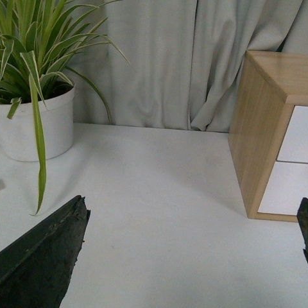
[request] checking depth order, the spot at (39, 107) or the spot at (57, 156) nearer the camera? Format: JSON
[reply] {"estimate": "spot at (39, 107)"}
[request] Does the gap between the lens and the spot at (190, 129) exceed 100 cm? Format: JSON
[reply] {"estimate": false}
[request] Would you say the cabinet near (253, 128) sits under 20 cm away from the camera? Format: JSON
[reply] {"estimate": false}
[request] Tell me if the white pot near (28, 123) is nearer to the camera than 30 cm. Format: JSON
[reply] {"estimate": false}
